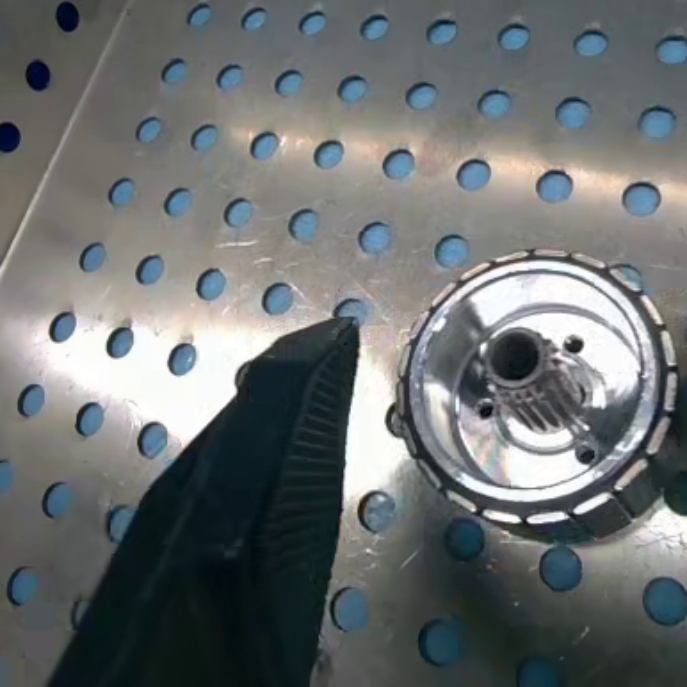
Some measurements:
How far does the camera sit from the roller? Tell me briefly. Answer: It's about 9.9 centimeters away.
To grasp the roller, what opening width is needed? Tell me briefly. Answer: roughly 3.8 centimeters
